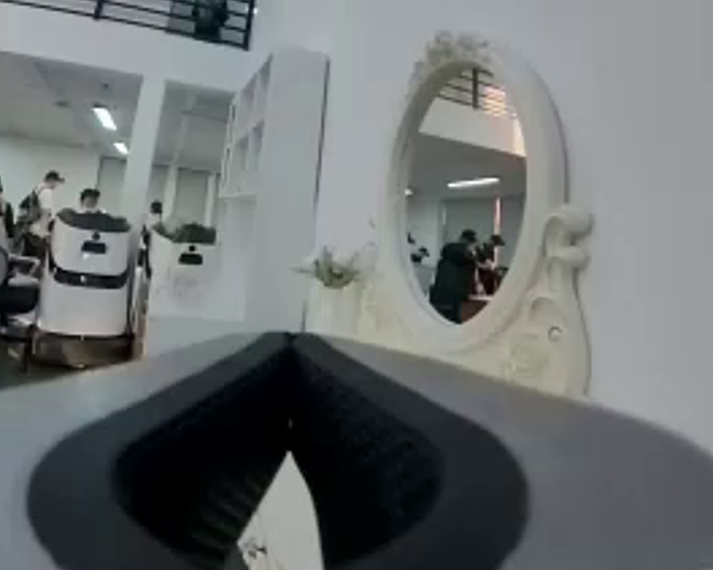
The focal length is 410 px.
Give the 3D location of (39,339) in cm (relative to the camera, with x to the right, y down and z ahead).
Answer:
(-204.9, 51.6, 235.6)

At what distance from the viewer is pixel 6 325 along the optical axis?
2.441 meters

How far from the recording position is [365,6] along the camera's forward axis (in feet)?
4.112

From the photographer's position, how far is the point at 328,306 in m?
1.261

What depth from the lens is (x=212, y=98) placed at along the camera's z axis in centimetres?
342.0

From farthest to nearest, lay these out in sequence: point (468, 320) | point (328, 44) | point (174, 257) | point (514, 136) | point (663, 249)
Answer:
point (174, 257), point (328, 44), point (468, 320), point (514, 136), point (663, 249)

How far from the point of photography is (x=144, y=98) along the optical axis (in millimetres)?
2986

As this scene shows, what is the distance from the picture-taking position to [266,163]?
153.3 cm

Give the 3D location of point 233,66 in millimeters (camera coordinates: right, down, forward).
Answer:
(-1128, -1970, 3245)

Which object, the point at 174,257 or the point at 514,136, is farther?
the point at 174,257

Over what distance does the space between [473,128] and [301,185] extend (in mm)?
891

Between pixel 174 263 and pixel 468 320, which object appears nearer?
pixel 468 320

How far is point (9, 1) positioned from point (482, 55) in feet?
14.120

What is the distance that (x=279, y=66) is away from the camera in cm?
149.3

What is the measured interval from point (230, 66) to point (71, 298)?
2.431 m

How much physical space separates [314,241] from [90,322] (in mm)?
1899

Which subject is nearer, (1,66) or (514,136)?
(514,136)

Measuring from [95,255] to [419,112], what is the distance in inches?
98.23

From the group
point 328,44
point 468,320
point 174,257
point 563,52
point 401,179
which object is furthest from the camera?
point 174,257

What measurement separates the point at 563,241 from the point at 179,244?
235.5 cm

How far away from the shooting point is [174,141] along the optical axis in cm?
420.8

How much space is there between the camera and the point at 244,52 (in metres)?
3.267

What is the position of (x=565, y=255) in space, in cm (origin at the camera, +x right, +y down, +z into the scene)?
(32.7, -3.0, 63.2)
